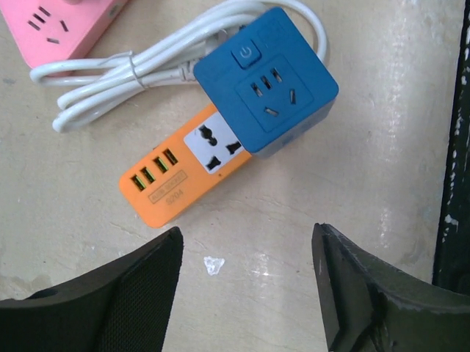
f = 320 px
Input: Putting the pink USB charger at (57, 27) into the spot the adapter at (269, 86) currently occupies means moving it which way in the image, right or left? Return JSON.
Output: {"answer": "right"}
Input: A curtain drawn across the picture starting from the left side would cover which first, the pink USB charger or the adapter? Return JSON.
Output: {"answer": "the pink USB charger"}
